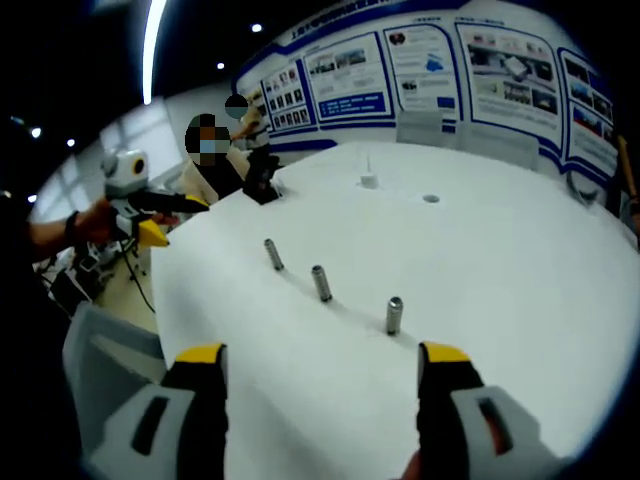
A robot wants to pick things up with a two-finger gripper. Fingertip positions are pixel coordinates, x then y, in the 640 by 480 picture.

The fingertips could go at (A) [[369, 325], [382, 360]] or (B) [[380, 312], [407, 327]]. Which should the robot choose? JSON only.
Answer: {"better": "B", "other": "misses"}

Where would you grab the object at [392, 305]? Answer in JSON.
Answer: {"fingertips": [[382, 323], [405, 314]]}

